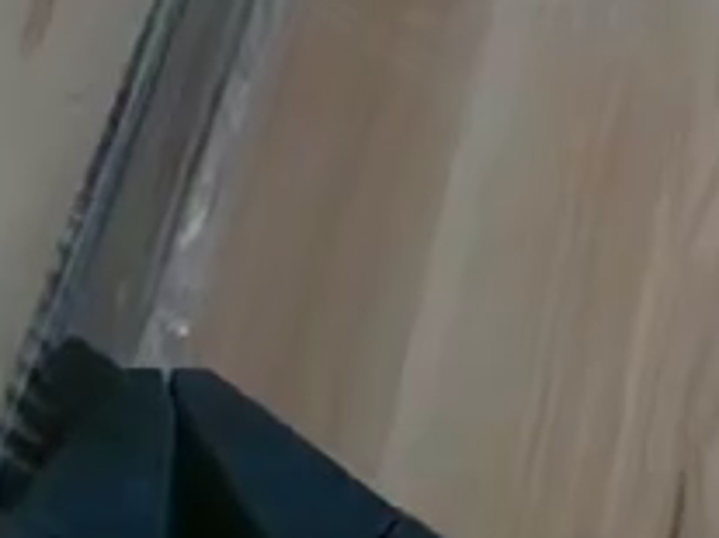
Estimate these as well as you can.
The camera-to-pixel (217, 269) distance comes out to 4.5 inches.
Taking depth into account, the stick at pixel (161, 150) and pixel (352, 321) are 1.0 inches apart.
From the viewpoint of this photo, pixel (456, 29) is 5.3 inches away.
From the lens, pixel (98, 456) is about 3.2 inches away.
